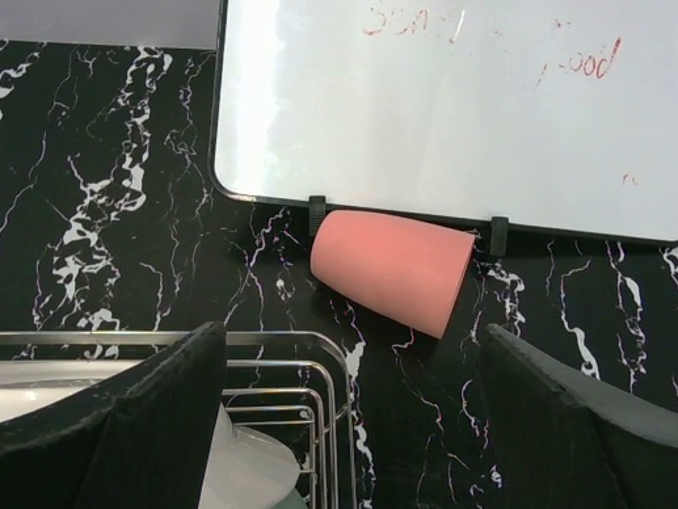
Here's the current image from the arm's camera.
Question: Checking: how far is the small pink cup at (394, 269) from my camera right now? Reply in plain English.
Answer: I'd say 34.4 centimetres.

Question: Judge whether pixel (249, 260) lies more than 20 centimetres away from the camera. Reply YES or NO.
Answer: YES

Question: For pixel (551, 496) and pixel (576, 223), whose distance to the camera is larger? Reply in plain English.
Answer: My answer is pixel (576, 223).

Question: What is the depth value of pixel (81, 171)? Reply in plain English.
Answer: Roughly 45.8 centimetres from the viewpoint.

Question: How far back from the lens is pixel (113, 162)? Reply in plain English.
Answer: 46.6 centimetres.

